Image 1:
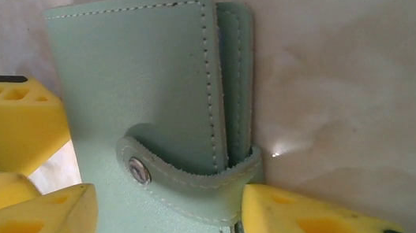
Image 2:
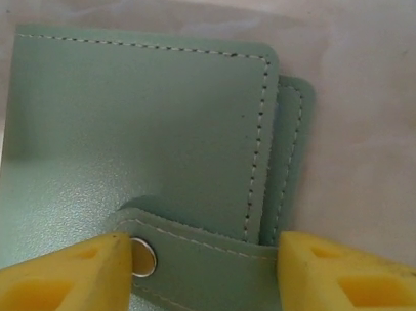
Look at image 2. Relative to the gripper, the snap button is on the left.
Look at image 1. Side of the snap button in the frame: left.
